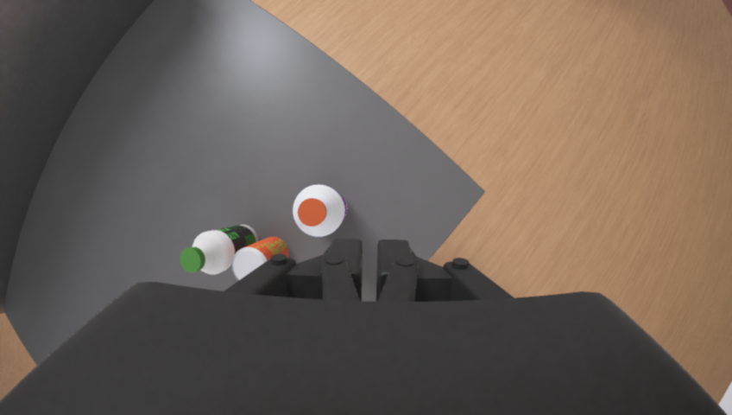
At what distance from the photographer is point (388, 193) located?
525mm

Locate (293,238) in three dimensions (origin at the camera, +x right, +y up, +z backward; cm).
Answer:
(-12.4, -5.2, -52.1)

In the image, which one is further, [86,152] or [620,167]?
[620,167]

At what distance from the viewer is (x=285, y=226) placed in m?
0.52

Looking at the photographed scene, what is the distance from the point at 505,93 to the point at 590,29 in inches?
29.90

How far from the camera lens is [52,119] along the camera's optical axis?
0.45 m

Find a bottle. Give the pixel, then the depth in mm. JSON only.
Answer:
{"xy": [317, 210], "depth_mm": 324}

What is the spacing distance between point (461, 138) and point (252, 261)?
38.49 inches

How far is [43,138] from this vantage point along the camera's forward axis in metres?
0.45

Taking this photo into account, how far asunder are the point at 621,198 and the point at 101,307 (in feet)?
6.54

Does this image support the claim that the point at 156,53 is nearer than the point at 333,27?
Yes

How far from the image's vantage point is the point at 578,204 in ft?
3.84

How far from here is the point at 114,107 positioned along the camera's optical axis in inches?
19.79

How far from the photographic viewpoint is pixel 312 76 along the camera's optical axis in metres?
0.52

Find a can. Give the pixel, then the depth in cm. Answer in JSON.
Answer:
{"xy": [256, 255], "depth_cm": 38.6}

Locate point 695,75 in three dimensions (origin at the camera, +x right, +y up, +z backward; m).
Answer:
(2.382, 0.952, -1.200)

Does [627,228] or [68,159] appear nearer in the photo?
[68,159]

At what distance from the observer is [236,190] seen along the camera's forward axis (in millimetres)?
516

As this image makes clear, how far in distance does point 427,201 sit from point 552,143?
3.208ft
